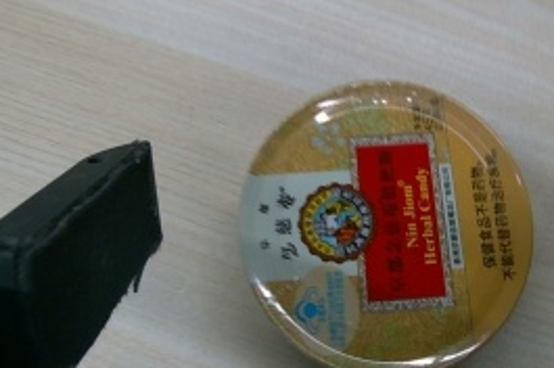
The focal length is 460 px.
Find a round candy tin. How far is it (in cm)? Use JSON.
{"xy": [387, 228], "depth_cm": 10.6}
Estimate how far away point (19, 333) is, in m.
0.057
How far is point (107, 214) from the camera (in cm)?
7.2
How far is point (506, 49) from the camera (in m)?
0.146
